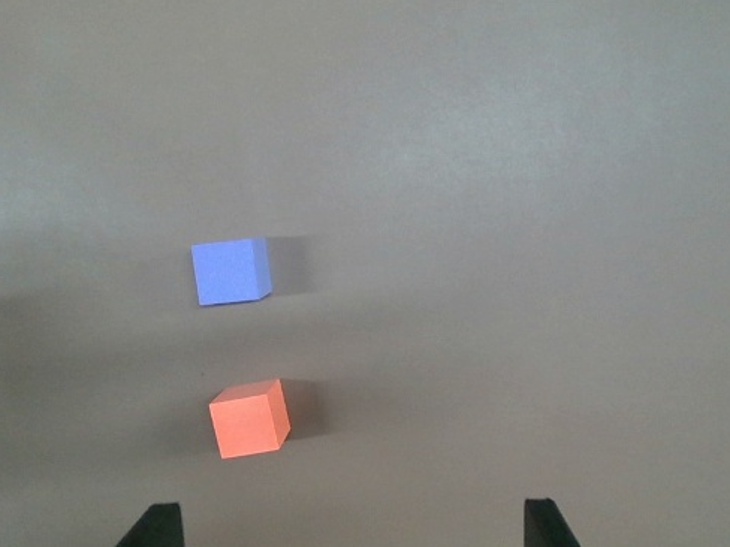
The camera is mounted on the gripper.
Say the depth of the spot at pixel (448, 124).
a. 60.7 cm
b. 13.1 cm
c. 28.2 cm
a.
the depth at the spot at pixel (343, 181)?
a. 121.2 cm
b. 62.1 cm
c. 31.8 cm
b.
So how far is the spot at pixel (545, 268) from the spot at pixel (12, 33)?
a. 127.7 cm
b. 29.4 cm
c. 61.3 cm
c.
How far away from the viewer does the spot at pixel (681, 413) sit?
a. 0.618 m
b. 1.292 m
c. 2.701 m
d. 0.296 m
a.
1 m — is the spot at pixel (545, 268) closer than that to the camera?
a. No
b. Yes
b.
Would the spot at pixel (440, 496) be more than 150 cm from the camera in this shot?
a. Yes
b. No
b.
